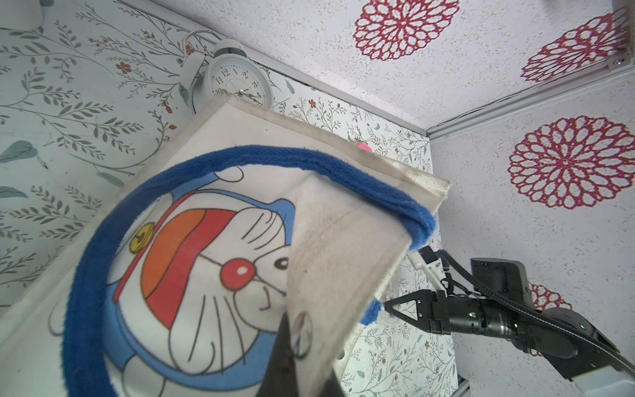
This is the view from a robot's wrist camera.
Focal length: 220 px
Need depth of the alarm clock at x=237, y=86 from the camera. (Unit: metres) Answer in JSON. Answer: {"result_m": 0.324}
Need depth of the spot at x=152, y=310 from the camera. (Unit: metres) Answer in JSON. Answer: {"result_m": 0.109}
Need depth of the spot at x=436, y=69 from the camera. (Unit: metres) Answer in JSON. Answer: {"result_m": 0.507}
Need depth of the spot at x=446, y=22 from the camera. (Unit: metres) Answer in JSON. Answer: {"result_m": 0.392}
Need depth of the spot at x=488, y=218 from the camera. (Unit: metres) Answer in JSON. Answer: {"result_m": 0.664}
